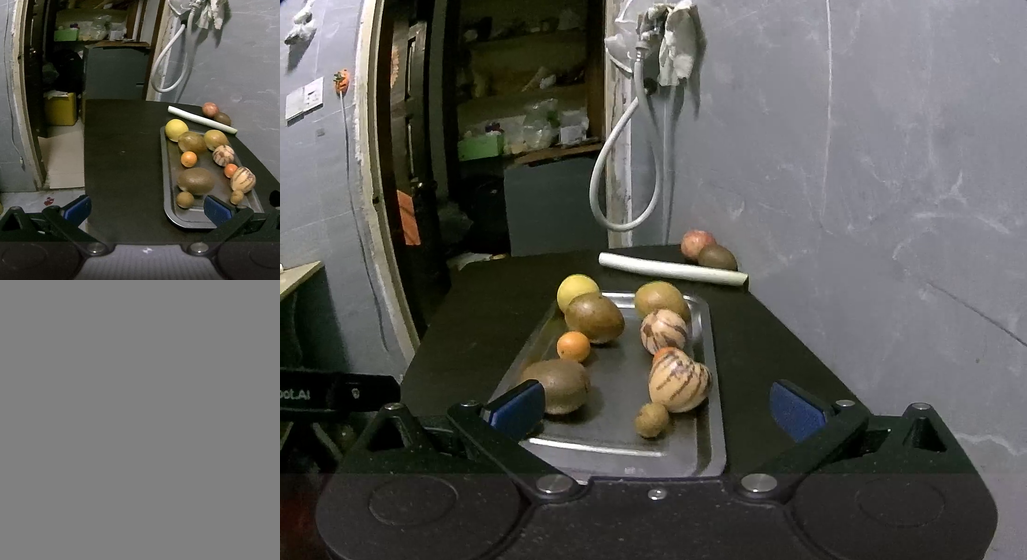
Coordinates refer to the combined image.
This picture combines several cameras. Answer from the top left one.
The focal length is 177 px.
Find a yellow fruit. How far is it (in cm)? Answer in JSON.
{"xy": [176, 129], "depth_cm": 42.5}
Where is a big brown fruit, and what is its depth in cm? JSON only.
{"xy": [196, 181], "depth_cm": 29.5}
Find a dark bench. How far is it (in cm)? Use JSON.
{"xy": [122, 155], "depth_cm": 37.8}
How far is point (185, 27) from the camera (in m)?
0.703
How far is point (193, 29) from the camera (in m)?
0.713
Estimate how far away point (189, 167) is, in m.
0.374
